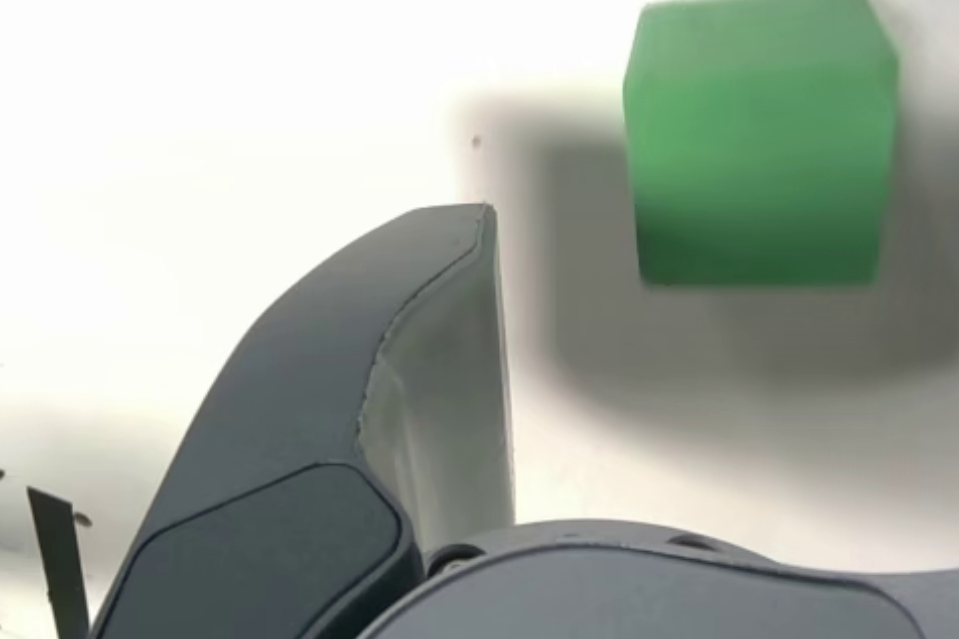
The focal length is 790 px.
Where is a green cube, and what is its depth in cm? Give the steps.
Pixel: (764, 134)
Endpoints: (627, 135), (897, 135)
Span in pixels = 897 - 627 = 270 px
Actual span: about 3.9 cm
Distance = focal length * actual span / span in pixels = 790 * 3.9 / 270 = 11.4 cm
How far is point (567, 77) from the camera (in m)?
0.167
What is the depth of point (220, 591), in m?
0.065
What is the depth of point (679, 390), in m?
0.209
